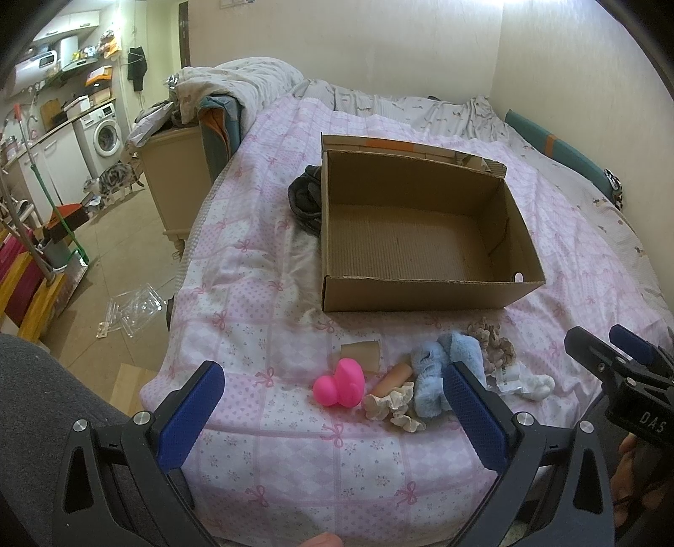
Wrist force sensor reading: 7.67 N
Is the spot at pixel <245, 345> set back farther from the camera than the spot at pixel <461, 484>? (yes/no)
yes

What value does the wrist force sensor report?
The wrist force sensor reports 7.67 N.

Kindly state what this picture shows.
The picture shows black grippers with blue pads positioned before a cardboard box and a small group of assorted items on a patterned bedcover.

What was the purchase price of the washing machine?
The photo cannot show that.

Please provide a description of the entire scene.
An open, empty cardboard box rests on a bed covered with a pink and white patterned cloth, with a bright pink object, a light blue cloth and several other small items in front of it. Black gripper arms with blue pads extend into the foreground. In the background at the left, there is a tiled floor with a white front-loading washing machine and various household items.

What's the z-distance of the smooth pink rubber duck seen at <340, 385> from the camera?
21.8 centimetres

